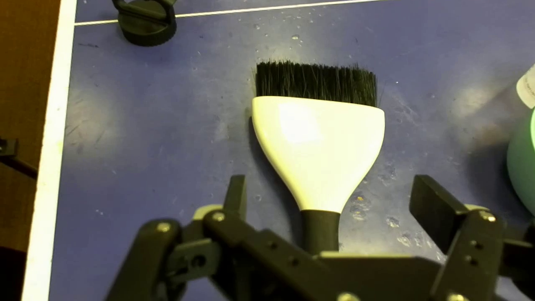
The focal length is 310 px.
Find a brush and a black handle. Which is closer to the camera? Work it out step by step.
Brush: at (318, 117), depth ≈ 31.9 cm
Black handle: at (320, 220), depth ≈ 26.8 cm
Depths: 26.8 < 31.9
Closer: black handle
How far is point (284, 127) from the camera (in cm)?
31.1
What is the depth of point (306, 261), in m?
0.08
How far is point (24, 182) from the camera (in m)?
1.08
